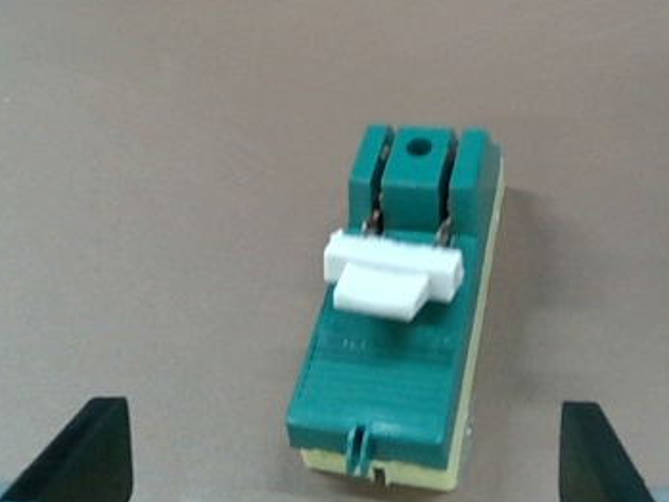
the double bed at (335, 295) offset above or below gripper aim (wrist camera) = not found
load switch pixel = (397, 305)
